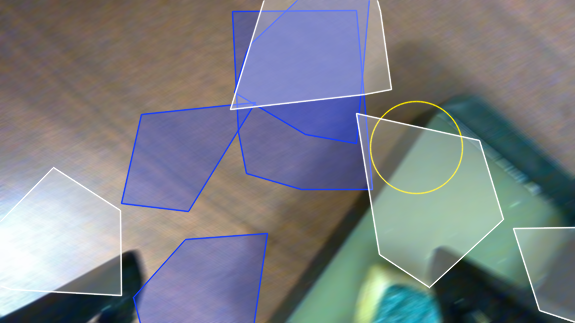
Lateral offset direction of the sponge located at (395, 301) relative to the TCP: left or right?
right
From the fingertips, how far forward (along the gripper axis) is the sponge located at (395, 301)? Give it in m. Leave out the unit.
0.075
